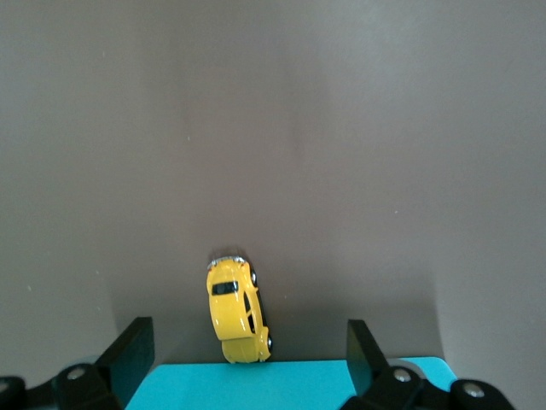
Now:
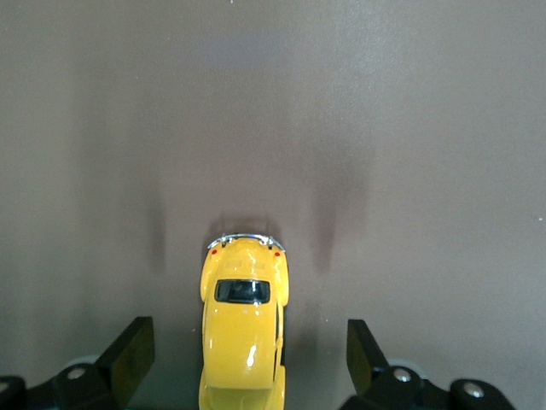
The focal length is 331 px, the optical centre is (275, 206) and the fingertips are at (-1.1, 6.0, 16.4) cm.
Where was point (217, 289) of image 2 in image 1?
[213, 289]
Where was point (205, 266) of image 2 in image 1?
[207, 277]
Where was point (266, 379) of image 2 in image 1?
[246, 332]
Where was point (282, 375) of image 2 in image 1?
[265, 329]
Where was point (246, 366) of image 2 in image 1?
[234, 326]
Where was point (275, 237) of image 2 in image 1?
[242, 256]
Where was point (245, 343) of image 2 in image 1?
[230, 314]
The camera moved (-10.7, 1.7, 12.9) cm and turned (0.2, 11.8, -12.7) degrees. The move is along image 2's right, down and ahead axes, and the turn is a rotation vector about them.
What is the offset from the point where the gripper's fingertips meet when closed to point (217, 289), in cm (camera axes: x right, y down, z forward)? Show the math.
Same point in image 1: (213, 289)
Lens distortion: small
With the camera's turn undone = (213, 289) rotated by (-0.2, -11.8, 12.7) degrees = (120, 271)
Shift in x = 120 − 217 = -97 px
Pixels from centre = 120 − 275 = -155 px
Depth = (focal length × move right − pixels from centre × move ahead) ÷ shift = (331 × (-10.7) − (-155) × 12.9) ÷ (-97) = (-3541.7 − (-1999.5)) ÷ (-97) = -1542.2 ÷ (-97) = 15.9 cm
Right of the camera = (x − centre x) × depth ÷ focal length = (217 − 275) × 15.9 ÷ 331 = -2.8 cm
Down from the camera = (y − centre y) × depth ÷ focal length = (289 − 206) × 15.9 ÷ 331 = 4.0 cm
Offset = (right, down, depth) − fingertips = (-2.8, 4.0, 15.9) − (-1.1, 6.0, 16.4) = (-1.7, -2.0, -0.5) cm
Between the fingers? no
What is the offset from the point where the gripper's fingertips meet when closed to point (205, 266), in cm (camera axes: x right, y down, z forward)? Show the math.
Same point in image 1: (207, 277)
Lens distortion: small
With the camera's turn undone = (207, 277) rotated by (-0.2, -11.8, 12.7) degrees = (117, 258)
Shift in x = 117 − 205 = -88 px
Pixels from centre = 117 − 275 = -158 px
Depth = (focal length × move right − pixels from centre × move ahead) ÷ shift = (331 × (-10.7) − (-158) × 12.9) ÷ (-88) = (-3541.7 − (-2038.2)) ÷ (-88) = -1503.5 ÷ (-88) = 17.1 cm
Right of the camera = (x − centre x) × depth ÷ focal length = (205 − 275) × 17.1 ÷ 331 = -3.6 cm
Down from the camera = (y − centre y) × depth ÷ focal length = (266 − 206) × 17.1 ÷ 331 = 3.1 cm
Offset = (right, down, depth) − fingertips = (-3.6, 3.1, 17.1) − (-1.1, 6.0, 16.4) = (-2.5, -2.9, 0.7) cm
Between the fingers? no
